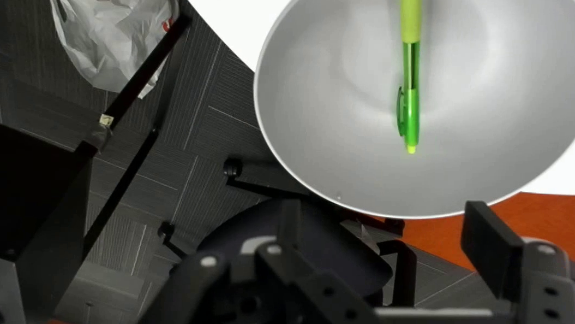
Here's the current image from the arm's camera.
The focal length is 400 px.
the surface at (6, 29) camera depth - 133 cm.
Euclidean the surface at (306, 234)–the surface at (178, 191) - 92 cm.
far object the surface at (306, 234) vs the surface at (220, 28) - The surface at (306, 234).
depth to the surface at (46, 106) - 155 cm.
